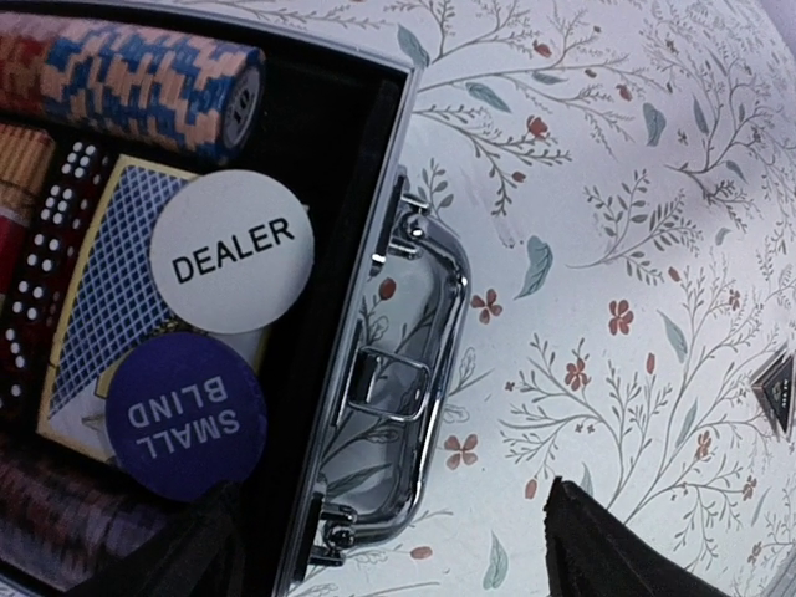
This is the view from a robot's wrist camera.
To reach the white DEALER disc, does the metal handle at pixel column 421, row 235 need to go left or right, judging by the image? Left.
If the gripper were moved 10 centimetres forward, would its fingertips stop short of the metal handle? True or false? False.
